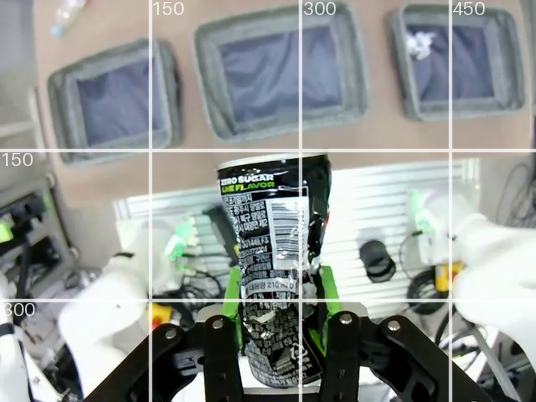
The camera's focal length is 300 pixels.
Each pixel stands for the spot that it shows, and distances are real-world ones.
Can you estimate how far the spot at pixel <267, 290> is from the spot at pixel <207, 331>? ~3.2 centimetres
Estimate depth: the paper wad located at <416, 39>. Depth: 47.1 centimetres.
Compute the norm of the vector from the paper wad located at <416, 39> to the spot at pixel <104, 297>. Roughly 76.7 centimetres in a straight line.
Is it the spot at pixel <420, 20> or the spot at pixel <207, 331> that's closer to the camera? The spot at pixel <207, 331> is the nearer one.
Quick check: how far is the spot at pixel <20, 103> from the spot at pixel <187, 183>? Roughly 175.3 centimetres.
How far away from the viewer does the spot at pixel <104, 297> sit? The spot at pixel <104, 297> sits about 50.7 centimetres away.
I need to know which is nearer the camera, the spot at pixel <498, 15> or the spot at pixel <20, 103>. the spot at pixel <498, 15>
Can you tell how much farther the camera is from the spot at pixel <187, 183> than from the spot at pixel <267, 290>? Just about 51.7 centimetres.
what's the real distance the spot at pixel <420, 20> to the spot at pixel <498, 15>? Somewhere around 19.0 centimetres.
